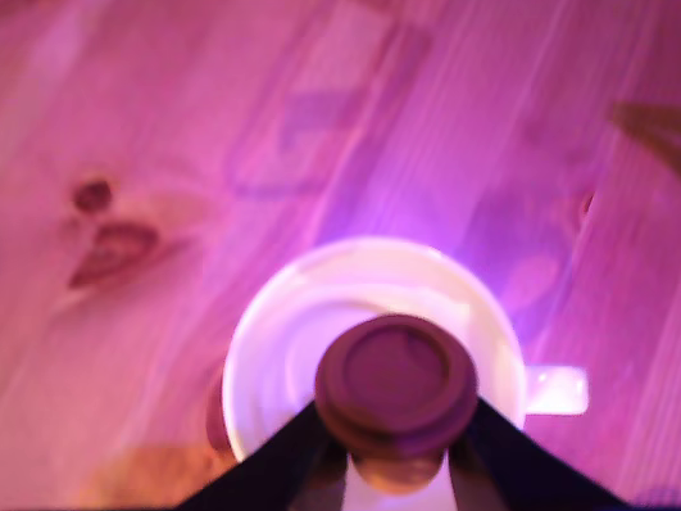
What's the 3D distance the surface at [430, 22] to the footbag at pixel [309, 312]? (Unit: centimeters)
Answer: I can't find the footbag in this picture.
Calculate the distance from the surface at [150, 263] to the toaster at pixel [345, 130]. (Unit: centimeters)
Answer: There isn't a toaster in this view.
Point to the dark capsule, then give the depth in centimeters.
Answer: [396, 385], 9.1 cm
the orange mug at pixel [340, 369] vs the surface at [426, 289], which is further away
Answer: This photo doesn't show any orange mug.
